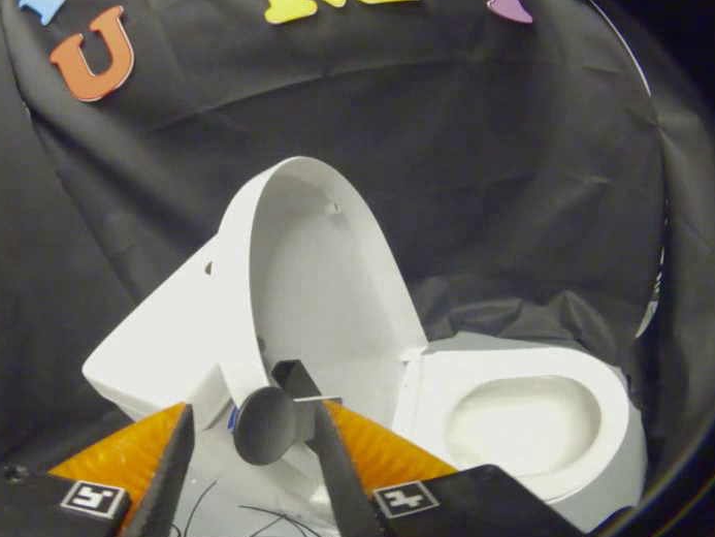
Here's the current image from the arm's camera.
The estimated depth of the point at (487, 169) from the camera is 35.6 in.
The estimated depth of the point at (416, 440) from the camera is 15.8 in.
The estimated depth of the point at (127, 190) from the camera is 34.2 in.
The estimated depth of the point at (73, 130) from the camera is 27.0 in.
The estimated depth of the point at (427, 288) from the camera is 46.5 in.
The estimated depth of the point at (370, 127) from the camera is 32.5 in.
